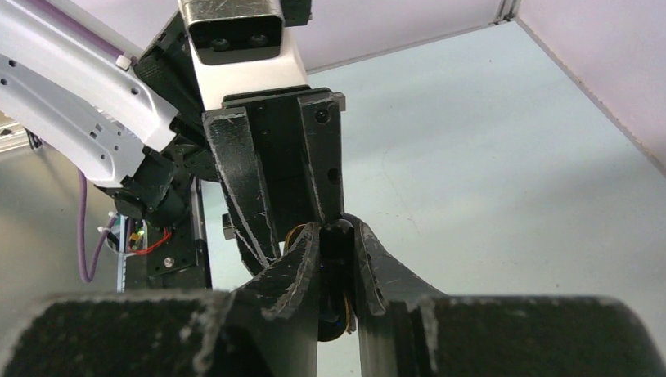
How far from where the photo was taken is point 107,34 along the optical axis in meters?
0.279

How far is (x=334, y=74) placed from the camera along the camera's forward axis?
0.711 m

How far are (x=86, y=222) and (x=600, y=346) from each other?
2.294ft

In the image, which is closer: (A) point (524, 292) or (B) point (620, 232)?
(A) point (524, 292)

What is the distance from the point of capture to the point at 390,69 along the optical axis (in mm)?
704

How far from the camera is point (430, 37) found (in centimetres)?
80.5

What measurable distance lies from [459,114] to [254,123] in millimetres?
524

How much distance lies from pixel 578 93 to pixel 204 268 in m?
0.710

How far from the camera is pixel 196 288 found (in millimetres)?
503

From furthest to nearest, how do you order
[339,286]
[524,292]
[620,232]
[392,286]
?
[620,232] > [524,292] > [339,286] > [392,286]

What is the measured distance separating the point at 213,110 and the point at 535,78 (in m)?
0.679

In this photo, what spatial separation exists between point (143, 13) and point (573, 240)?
778mm

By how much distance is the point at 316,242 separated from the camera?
11.9 cm

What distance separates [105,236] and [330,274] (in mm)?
549

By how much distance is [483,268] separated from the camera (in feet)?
1.583

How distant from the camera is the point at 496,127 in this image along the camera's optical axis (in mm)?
606

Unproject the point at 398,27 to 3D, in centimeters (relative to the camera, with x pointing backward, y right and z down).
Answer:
(-76.1, 14.3, -35.1)

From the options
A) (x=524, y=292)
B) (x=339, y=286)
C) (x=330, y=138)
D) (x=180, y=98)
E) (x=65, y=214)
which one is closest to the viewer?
(x=339, y=286)

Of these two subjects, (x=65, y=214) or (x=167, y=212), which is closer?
(x=167, y=212)

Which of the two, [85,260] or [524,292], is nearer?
[524,292]

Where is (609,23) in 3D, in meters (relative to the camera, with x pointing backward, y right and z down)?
(-0.569, 0.459, -0.274)

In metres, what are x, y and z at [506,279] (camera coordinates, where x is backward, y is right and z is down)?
(-0.472, 0.236, 0.124)

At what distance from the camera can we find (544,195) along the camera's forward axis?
0.531 metres
